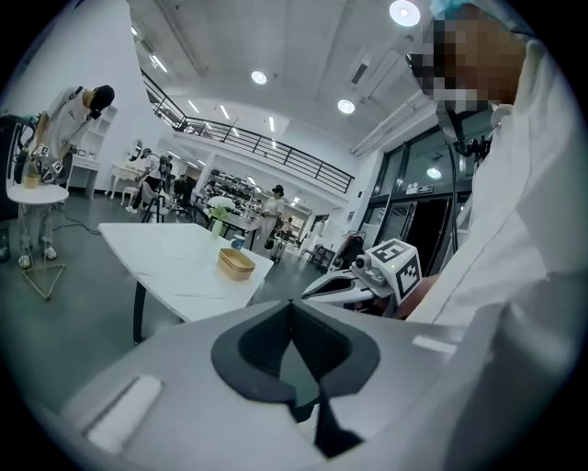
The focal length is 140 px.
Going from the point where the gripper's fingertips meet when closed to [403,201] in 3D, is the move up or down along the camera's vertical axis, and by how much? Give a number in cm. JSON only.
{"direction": "up", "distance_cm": 77.5}

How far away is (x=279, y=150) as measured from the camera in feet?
14.865

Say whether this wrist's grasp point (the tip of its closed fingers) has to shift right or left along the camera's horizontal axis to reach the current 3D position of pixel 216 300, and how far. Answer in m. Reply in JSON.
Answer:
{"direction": "left", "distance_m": 0.231}

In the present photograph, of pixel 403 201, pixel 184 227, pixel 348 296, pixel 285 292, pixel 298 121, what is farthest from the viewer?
pixel 298 121

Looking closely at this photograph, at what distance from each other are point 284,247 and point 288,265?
0.487m

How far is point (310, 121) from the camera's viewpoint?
161.18 inches

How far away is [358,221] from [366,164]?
2.154 meters

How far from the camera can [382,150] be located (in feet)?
11.824

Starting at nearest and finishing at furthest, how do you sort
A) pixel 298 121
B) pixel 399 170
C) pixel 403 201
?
pixel 403 201 → pixel 399 170 → pixel 298 121

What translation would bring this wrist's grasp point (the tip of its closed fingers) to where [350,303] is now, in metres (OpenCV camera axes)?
(0.078, 0.046, 0.067)

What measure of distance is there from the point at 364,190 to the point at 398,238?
6.544 ft

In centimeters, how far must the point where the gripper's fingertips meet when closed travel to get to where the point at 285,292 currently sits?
216.0

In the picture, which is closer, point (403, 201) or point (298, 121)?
point (403, 201)

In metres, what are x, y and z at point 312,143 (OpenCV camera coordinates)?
(0.814, -3.275, 4.506)

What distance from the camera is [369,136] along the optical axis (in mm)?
3479

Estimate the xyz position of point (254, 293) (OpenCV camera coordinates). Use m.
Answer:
(-0.137, 0.233, 0.504)

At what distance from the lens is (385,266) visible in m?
0.173

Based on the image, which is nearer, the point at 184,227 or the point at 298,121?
the point at 184,227

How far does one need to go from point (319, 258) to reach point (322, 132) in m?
4.537

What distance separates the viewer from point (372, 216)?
363.4 cm

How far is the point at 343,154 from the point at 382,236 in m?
3.524

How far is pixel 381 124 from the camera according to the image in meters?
2.857

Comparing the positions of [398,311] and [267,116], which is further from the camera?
[267,116]

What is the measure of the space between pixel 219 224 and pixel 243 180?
4.520 m

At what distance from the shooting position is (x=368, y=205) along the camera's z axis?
148.53 inches

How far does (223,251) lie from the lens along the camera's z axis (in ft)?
1.986

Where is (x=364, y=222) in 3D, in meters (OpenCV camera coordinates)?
(2.175, -0.345, 3.800)
